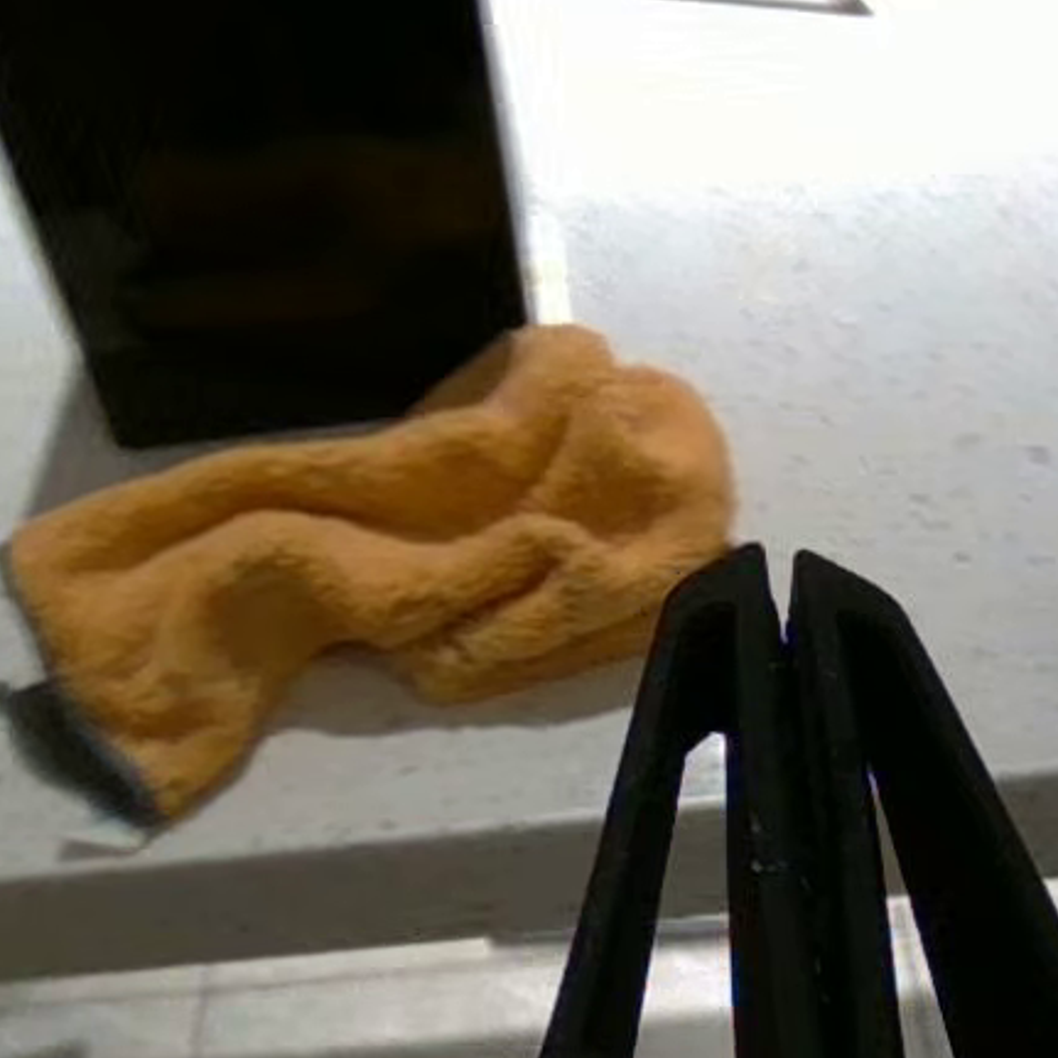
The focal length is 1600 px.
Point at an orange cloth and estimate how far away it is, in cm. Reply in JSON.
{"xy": [371, 563], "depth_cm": 36.6}
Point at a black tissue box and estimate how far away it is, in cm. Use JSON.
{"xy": [249, 111], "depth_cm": 39.5}
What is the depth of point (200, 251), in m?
0.421
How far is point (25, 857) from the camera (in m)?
0.350
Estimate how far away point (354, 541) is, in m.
0.371
